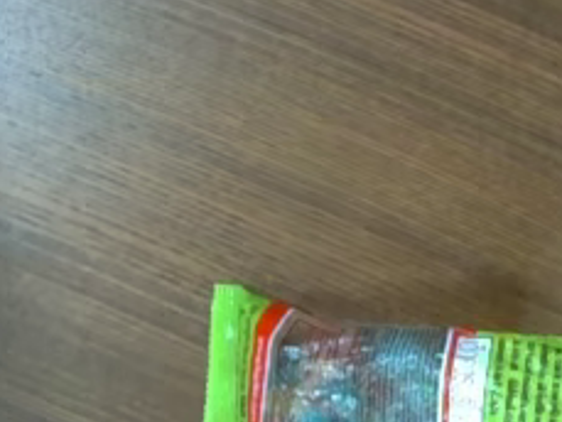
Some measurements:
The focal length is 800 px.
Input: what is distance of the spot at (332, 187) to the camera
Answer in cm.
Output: I'd say 32.0 centimetres.
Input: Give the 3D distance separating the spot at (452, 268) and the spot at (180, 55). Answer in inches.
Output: Estimated: 5.5 inches.
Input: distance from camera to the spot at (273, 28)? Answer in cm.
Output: It's about 32.8 centimetres away.
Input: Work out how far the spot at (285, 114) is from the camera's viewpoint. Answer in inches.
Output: Maybe 12.8 inches.
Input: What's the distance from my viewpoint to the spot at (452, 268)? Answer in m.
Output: The spot at (452, 268) sits about 0.312 metres away.
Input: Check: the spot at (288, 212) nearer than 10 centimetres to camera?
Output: no
